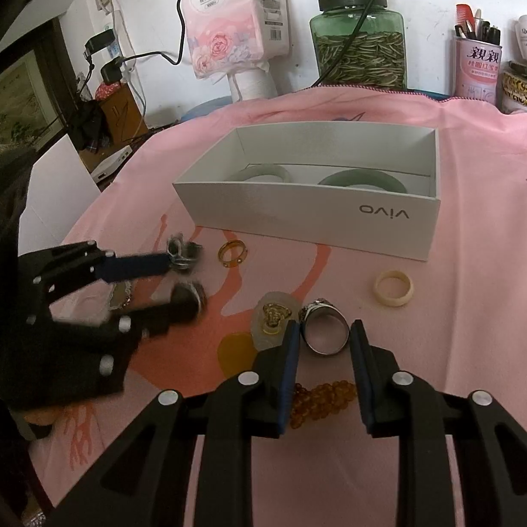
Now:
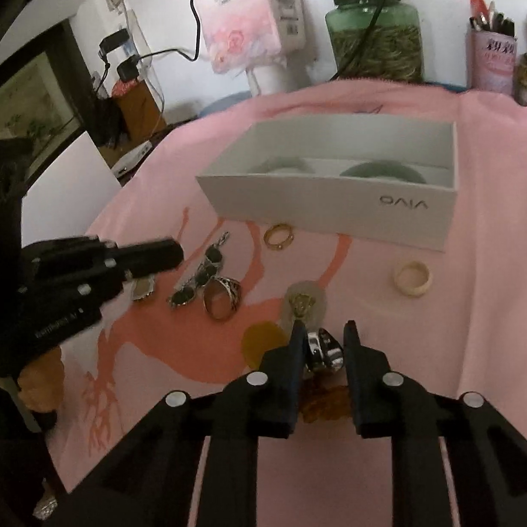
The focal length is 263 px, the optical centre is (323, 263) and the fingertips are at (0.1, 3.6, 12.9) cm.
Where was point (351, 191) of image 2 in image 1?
[330, 200]
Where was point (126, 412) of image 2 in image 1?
[105, 427]
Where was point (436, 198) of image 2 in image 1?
[417, 207]
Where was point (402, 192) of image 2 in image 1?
[382, 201]
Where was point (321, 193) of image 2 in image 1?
[299, 203]
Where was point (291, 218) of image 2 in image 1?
[269, 227]
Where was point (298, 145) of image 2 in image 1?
[277, 152]
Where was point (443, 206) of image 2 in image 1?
[425, 215]
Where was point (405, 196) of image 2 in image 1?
[386, 205]
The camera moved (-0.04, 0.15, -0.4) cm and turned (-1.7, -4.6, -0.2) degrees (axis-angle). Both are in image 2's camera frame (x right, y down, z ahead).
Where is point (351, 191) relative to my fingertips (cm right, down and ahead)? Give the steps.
Same point in image 1: (330, 200)
Lens distortion: small
With the camera's turn undone = (330, 200) rotated by (1.7, 4.6, 0.2) degrees = (352, 191)
Parallax in x = 352 − 351 = 1 px, too small to triangulate
Estimated depth ≈ 14.1 cm
Right of the camera = (x − centre x) × depth ÷ focal length = (351 − 323) × 14.1 ÷ 263 = 1.5 cm
Down from the camera = (y − centre y) × depth ÷ focal length = (191 − 263) × 14.1 ÷ 263 = -3.9 cm
Offset = (right, down, depth) − fingertips = (1.5, -3.9, 14.1) − (0.1, 3.6, 12.9) = (1.4, -7.5, 1.2) cm
Would closing now pinch that exact spot? no
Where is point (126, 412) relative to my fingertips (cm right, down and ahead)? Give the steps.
Same point in image 1: (105, 427)
Lens distortion: too large to triangulate
Estimated depth ≈ 12.0 cm
Right of the camera ≈ -13.5 cm
Down from the camera ≈ 10.2 cm
Offset = (right, down, depth) − fingertips = (-13.5, 10.2, 12.0) − (0.1, 3.6, 12.9) = (-13.6, 6.6, -0.9) cm
Would closing now pinch that exact spot? no
